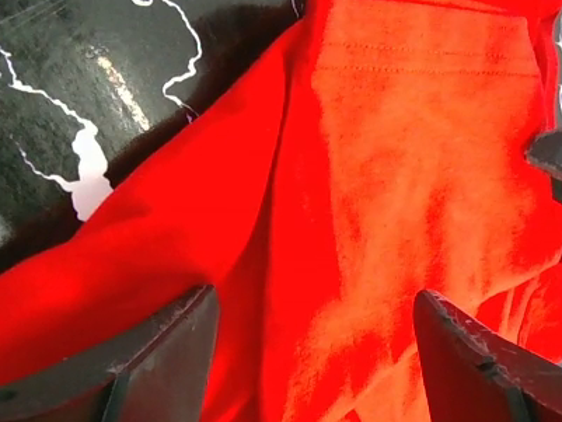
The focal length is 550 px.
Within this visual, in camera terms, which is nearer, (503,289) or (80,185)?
(80,185)

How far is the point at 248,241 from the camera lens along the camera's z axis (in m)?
0.151

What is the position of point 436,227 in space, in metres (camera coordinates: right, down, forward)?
(0.058, 0.006, 0.199)

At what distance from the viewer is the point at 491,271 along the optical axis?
229 millimetres

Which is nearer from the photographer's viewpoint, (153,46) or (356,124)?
(153,46)

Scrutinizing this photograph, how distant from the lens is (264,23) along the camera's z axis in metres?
0.160

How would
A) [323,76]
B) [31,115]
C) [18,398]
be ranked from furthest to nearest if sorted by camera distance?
[323,76]
[31,115]
[18,398]

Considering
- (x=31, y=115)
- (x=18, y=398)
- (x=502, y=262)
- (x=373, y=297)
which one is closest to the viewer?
(x=18, y=398)

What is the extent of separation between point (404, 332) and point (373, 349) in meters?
0.017

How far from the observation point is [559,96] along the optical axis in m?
0.300

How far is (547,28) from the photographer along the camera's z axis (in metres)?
0.265

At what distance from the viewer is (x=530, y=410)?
0.231ft

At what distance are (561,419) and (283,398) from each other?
0.101 m

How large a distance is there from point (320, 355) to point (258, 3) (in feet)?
0.339

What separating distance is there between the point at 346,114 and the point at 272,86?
0.083 ft

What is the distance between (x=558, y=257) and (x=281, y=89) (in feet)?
0.615

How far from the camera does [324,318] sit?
16.2 cm

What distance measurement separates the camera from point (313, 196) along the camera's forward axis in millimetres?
155

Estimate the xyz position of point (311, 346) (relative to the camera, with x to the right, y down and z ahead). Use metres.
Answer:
(0.009, 0.040, 0.159)

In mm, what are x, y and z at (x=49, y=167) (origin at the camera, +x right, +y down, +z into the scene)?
(-51, -10, 125)

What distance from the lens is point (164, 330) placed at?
0.110m

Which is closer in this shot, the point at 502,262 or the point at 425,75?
the point at 425,75

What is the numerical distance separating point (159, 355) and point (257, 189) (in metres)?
0.056
